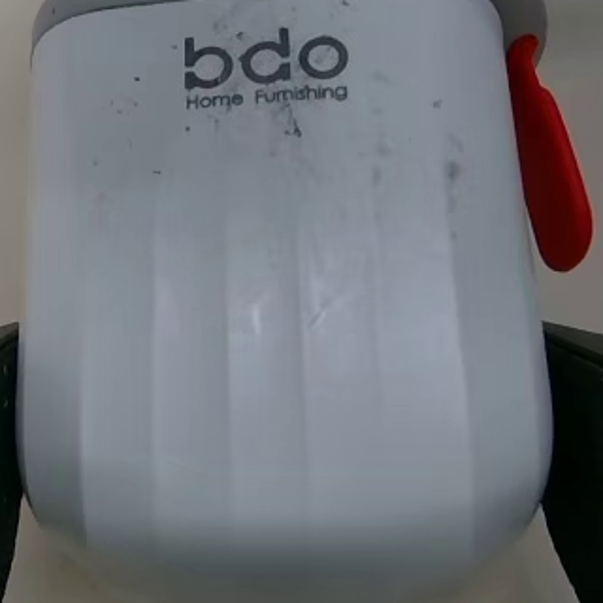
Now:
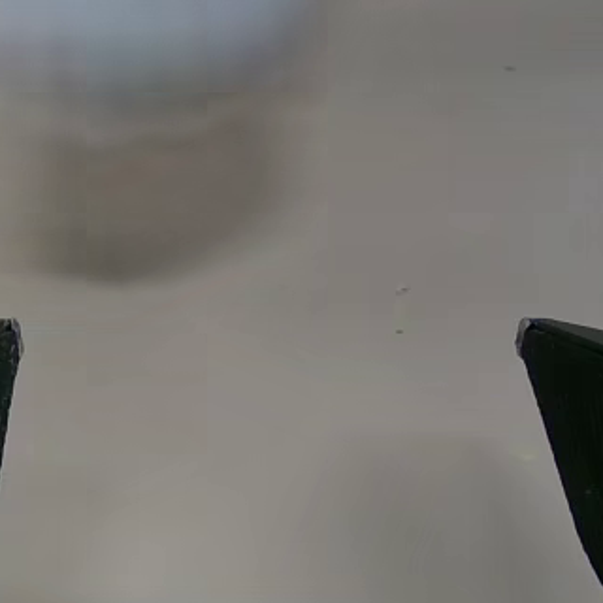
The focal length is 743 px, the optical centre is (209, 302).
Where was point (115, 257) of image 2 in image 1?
hidden
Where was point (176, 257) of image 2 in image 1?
hidden
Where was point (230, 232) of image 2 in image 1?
hidden
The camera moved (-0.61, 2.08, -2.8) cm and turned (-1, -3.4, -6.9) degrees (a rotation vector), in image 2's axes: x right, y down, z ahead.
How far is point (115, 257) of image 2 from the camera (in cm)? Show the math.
Same point in image 1: hidden, so can't triangulate
Depth by eye: about 17.8 cm
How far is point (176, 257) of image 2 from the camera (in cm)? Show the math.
Same point in image 1: hidden, so can't triangulate
Depth by eye: about 17.4 cm
